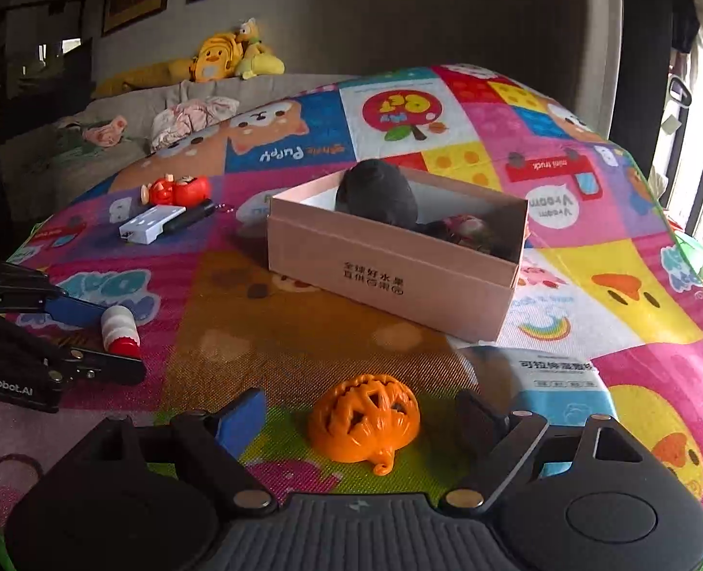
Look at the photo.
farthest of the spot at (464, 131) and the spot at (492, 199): spot at (464, 131)
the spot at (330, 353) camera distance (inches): 9.2
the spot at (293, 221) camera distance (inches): 11.1
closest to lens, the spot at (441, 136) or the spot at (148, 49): spot at (441, 136)
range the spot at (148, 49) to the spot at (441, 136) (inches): 79.0
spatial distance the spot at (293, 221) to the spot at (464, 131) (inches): 14.8
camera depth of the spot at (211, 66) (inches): 53.2
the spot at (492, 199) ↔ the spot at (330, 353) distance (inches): 10.6
